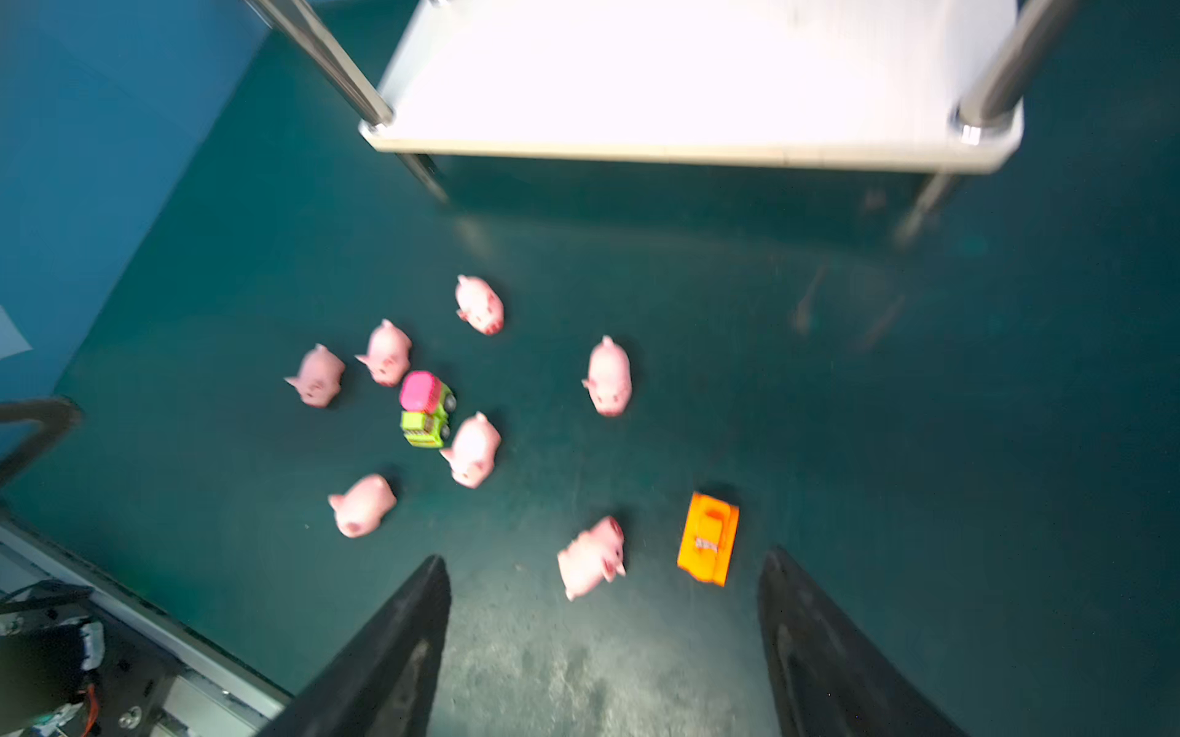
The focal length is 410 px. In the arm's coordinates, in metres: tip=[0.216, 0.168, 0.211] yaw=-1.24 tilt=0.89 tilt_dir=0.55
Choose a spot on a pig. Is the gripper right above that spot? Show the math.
Pig: at (592, 559)
Where the gripper would land: (664, 539)
Offset right in the picture ~ -0.042 m
Offset up in the picture ~ -0.010 m
Picture right, in the arm's axes = (cos(yaw), sin(yaw)) = (cos(-1.24), sin(-1.24)) = (0.325, -0.946)
Picture up, in the arm's axes = (-sin(yaw), cos(yaw)) = (0.946, 0.325)
Move = offset right * picture right + offset up * picture up = -0.042 * (0.325, -0.946) + (-0.010) * (0.946, 0.325) = (-0.023, 0.036) m
Goal = tip + move = (0.216, 0.168) + (-0.023, 0.036) = (0.193, 0.204) m
Distance to move = sqrt((-0.023)**2 + 0.036**2) = 0.043 m
Lined up (within 0.02 m)? 0.043 >= 0.02, so no
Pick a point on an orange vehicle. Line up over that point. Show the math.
Orange vehicle: at (710, 528)
Where the gripper would land: (664, 539)
Offset right in the picture ~ 0.030 m
Offset up in the picture ~ 0.007 m
Picture right, in the arm's axes = (cos(yaw), sin(yaw)) = (cos(-1.24), sin(-1.24)) = (0.325, -0.946)
Picture up, in the arm's axes = (-sin(yaw), cos(yaw)) = (0.946, 0.325)
Move = offset right * picture right + offset up * picture up = 0.030 * (0.325, -0.946) + 0.007 * (0.946, 0.325) = (0.016, -0.026) m
Goal = tip + move = (0.216, 0.168) + (0.016, -0.026) = (0.232, 0.142) m
Distance to move = sqrt(0.016**2 + (-0.026)**2) = 0.031 m
Lined up before the move (within 0.02 m)? 0.031 >= 0.02, so no
